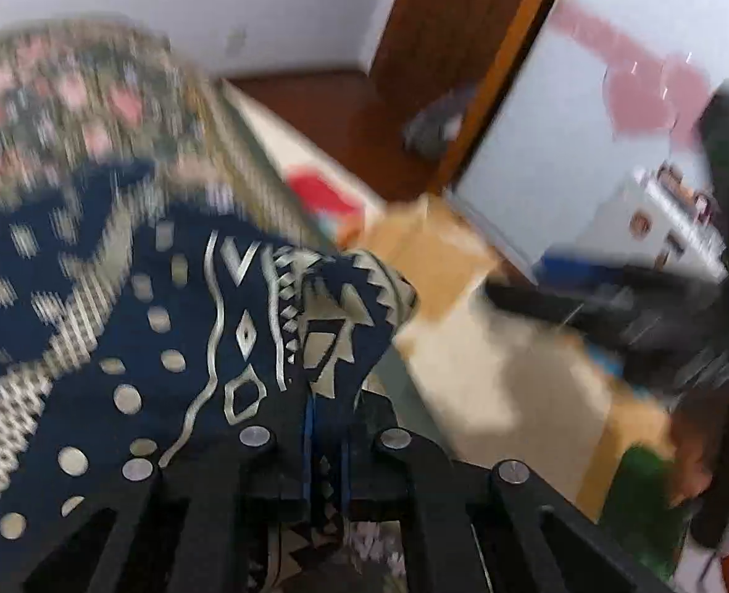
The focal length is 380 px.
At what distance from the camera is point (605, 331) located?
0.375ft

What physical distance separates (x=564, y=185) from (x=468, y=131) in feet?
1.091

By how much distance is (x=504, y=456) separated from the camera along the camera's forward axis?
234 mm

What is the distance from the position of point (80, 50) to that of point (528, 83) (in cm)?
105.7

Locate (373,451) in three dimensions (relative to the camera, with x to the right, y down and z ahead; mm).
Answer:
(2, 35, 80)

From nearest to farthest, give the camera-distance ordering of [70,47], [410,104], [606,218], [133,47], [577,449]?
1. [577,449]
2. [70,47]
3. [133,47]
4. [606,218]
5. [410,104]

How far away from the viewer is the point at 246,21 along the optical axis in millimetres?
1218

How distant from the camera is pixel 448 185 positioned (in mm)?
1203

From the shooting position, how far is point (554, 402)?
0.274 m

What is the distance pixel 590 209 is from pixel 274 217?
0.977m

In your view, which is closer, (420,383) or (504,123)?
(420,383)

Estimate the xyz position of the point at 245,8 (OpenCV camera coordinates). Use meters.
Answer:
(-0.460, -1.168, 1.160)

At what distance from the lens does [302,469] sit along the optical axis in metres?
0.071

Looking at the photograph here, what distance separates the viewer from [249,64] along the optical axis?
56.03 inches

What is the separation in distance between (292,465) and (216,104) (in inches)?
18.55

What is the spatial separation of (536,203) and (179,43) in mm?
1405

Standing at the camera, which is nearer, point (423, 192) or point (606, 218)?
point (606, 218)

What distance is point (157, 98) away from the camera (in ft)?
1.180

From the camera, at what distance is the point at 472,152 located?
3.640 ft

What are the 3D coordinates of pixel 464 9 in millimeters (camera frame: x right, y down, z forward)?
(506, -1310, 1347)

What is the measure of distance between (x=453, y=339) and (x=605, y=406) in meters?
0.170

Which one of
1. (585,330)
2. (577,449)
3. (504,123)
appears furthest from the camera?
(504,123)
